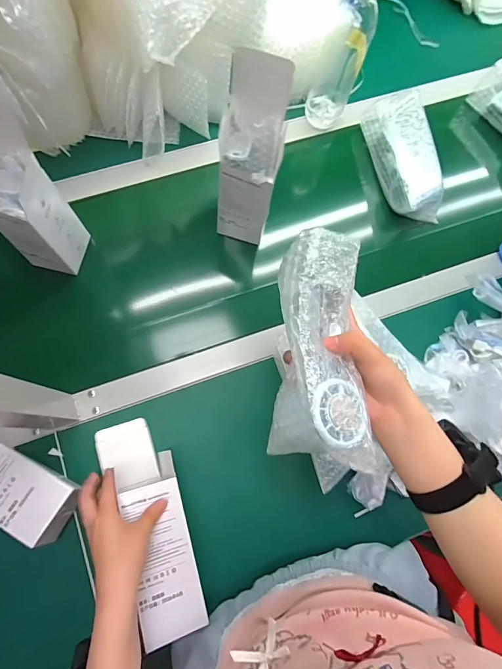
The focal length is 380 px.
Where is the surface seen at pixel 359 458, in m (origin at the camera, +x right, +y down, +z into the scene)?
(0.088, 0.102, 0.310)

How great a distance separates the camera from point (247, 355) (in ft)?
1.879

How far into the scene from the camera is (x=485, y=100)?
697mm

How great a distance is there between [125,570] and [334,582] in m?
0.207

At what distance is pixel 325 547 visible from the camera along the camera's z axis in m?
0.518

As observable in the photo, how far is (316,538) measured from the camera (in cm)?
52.5

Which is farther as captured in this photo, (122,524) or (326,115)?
(326,115)

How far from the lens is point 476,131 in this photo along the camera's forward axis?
2.415 feet

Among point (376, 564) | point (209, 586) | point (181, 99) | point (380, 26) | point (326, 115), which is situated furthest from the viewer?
point (380, 26)

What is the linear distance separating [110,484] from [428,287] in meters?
0.541

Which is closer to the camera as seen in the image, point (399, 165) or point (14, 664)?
point (14, 664)

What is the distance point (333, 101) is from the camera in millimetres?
656

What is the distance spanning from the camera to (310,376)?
306mm

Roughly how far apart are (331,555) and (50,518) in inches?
12.87

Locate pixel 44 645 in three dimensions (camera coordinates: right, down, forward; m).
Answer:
(-0.277, 0.418, 0.487)

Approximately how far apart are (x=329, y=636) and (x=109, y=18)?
0.713m

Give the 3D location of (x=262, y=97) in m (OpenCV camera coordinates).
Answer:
(0.012, -0.269, 0.435)

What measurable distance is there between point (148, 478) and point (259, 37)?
2.066ft

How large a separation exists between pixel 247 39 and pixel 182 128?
0.568 feet

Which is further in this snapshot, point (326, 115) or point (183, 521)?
point (326, 115)

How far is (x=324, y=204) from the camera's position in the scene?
873 mm

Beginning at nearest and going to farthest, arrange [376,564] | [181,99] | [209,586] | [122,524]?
1. [122,524]
2. [376,564]
3. [209,586]
4. [181,99]

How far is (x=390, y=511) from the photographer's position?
1.709 feet
